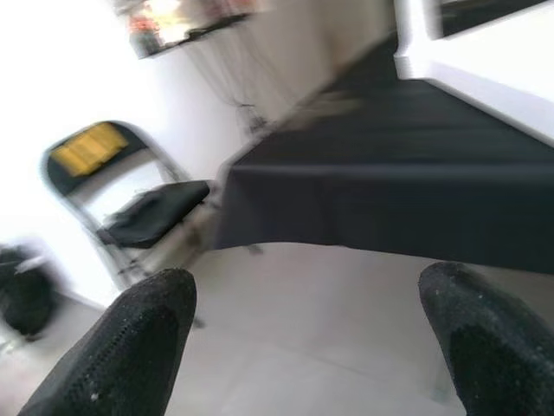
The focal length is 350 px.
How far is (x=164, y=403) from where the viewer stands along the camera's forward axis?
8.0 centimetres

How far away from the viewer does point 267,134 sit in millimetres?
555

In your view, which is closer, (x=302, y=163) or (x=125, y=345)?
(x=125, y=345)

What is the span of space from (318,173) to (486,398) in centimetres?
34.7

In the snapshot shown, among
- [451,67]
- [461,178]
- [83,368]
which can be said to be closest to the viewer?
[83,368]

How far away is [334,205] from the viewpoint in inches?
16.14

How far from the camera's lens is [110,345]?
6.4cm

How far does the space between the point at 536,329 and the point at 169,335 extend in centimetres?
7.4

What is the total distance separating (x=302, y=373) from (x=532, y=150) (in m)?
0.804

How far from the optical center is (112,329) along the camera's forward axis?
0.068 meters

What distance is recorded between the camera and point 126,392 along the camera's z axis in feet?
0.214

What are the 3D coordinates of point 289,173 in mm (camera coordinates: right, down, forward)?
(15, -38, 437)

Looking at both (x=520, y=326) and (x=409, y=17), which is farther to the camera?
(x=409, y=17)

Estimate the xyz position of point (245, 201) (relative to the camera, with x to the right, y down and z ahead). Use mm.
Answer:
(-45, -4, 490)

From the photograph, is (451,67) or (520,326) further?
(451,67)

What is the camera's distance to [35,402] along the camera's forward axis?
0.061 meters

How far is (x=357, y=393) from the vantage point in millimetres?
845

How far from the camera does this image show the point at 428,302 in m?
0.092

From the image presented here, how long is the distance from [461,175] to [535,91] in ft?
0.379

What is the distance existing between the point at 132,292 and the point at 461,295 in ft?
0.243

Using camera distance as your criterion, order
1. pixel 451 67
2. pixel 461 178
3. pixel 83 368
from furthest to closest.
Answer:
pixel 451 67
pixel 461 178
pixel 83 368

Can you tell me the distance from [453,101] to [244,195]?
0.292 m

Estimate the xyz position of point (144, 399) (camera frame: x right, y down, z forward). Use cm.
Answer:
(-2.7, 3.9, 7.0)
